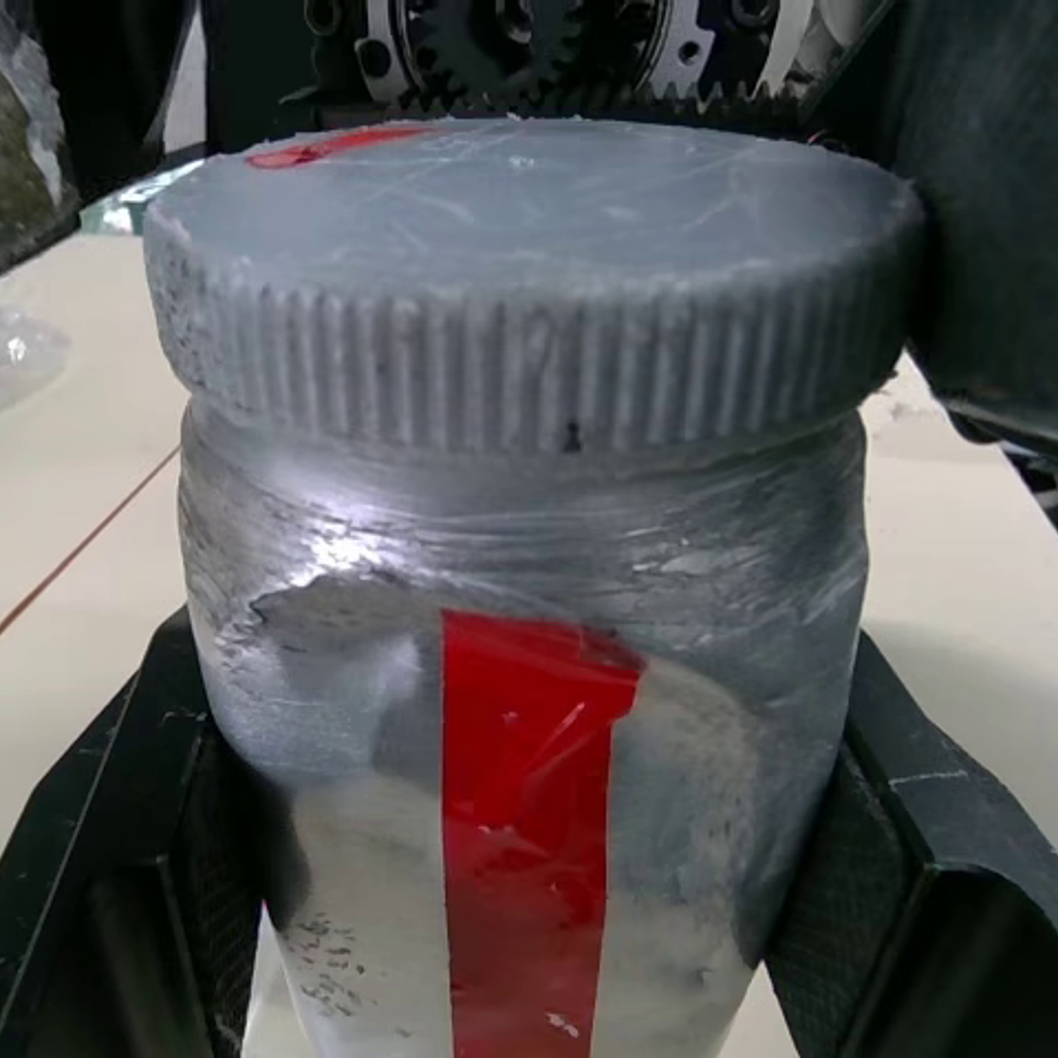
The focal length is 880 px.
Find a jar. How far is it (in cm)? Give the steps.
Location: (525, 730)
Endpoints: (188, 589), (862, 589)
Size in the image = 862 - 188 = 674 px
Actual size ≈ 4.7 cm
Distance from the camera = focal length * actual size / size in the image = 880 * 4.7 / 674 = 6.1 cm
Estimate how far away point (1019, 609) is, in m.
0.29
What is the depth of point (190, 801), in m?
0.06
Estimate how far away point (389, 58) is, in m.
0.09
